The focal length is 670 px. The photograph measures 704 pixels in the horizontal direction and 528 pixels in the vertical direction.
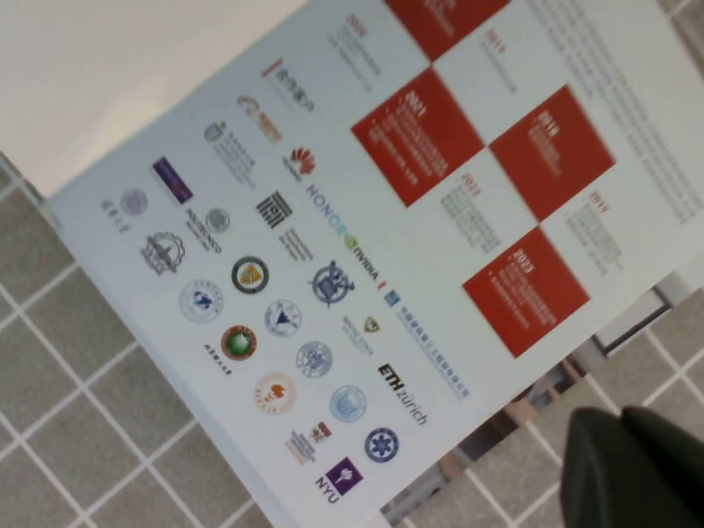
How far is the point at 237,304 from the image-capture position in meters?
0.317

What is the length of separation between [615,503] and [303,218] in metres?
0.247

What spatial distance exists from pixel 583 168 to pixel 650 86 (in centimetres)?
5.7

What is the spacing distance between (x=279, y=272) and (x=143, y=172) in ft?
0.266

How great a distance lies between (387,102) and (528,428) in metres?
0.181

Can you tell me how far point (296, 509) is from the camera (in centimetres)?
32.2

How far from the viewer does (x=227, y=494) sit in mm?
334

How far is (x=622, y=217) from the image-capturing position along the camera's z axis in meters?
0.342

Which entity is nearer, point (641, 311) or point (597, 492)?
point (597, 492)

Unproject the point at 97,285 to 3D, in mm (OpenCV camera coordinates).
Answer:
(-119, 3, 318)

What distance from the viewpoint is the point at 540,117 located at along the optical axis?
1.096ft

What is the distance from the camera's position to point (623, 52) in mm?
341

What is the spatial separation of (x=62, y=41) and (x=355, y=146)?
6.22 inches

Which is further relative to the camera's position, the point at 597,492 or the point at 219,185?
the point at 219,185

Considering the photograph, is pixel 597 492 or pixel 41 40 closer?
pixel 597 492

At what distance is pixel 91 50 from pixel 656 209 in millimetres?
297

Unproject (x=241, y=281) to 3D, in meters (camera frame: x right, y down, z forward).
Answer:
(-0.051, 0.001, 0.317)

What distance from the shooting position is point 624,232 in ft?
1.123

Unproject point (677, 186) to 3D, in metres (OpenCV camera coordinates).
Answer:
(0.169, -0.048, 0.348)

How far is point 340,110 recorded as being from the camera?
32.3 cm

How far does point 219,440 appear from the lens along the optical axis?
32.5 cm
